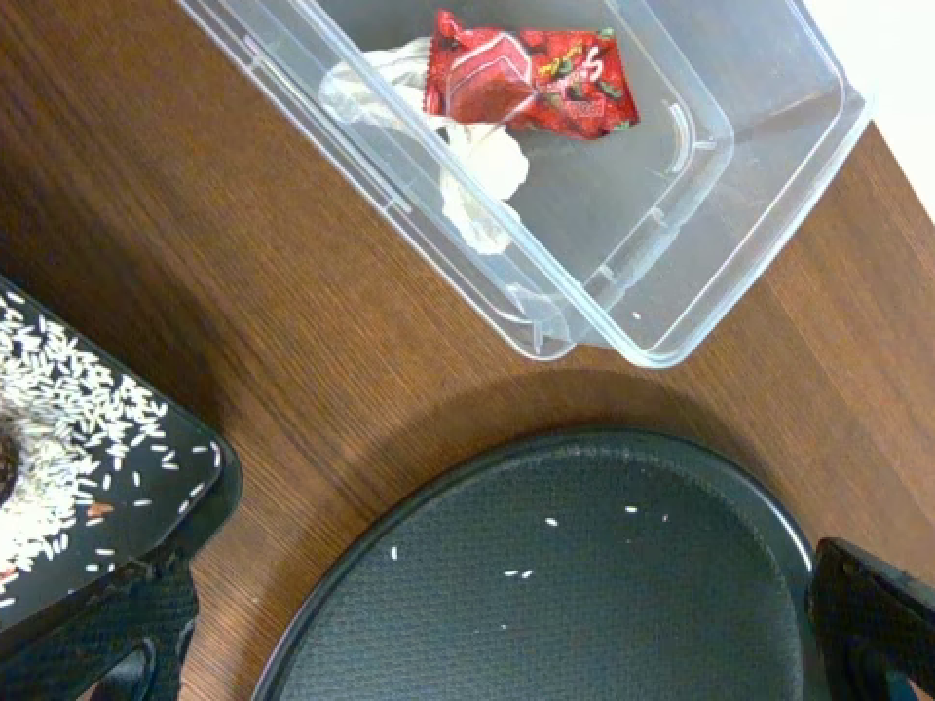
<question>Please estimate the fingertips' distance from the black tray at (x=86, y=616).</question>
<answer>around 2.1 inches</answer>
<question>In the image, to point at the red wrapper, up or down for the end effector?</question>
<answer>up</answer>
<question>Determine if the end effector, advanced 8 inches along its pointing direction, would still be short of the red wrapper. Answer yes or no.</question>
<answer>yes</answer>
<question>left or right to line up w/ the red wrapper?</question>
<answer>right</answer>
